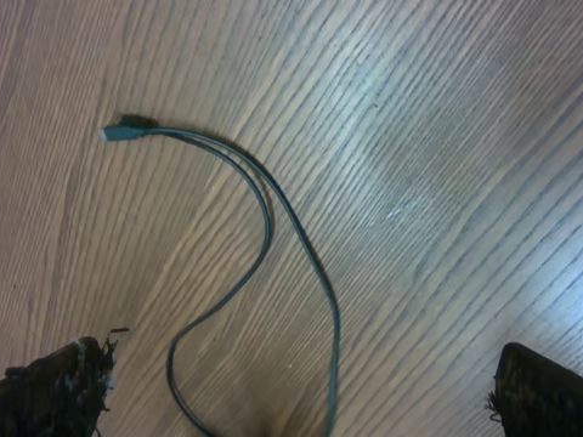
1. Give me the depth of pixel 230,340.
35.7 centimetres
2. distance from camera to pixel 188,23?
28.4 centimetres
3. Estimate how far pixel 514,160 lies from pixel 524,323 in the physical scene.
11.4 centimetres
4. Find the distance between pixel 514,160 and the camera.
23.7 centimetres
5. Is it the case that pixel 524,323 lies farther from the camera than pixel 148,204? Reply YES or NO.
NO
